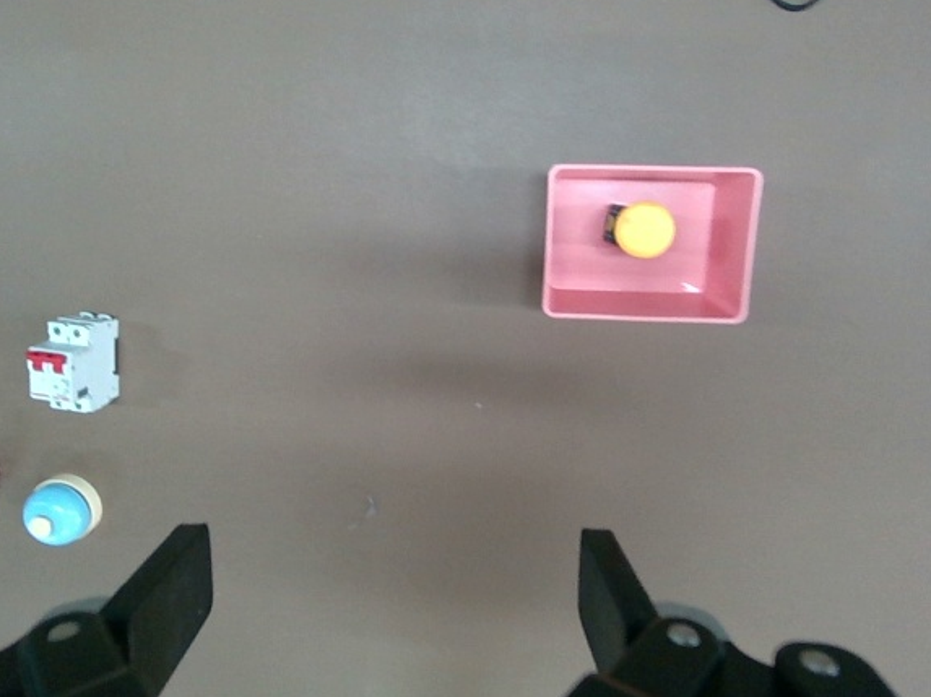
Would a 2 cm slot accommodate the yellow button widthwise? Nope.
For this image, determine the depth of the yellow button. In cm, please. 42.3 cm.
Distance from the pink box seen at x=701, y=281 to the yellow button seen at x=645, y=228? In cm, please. 12.1 cm.
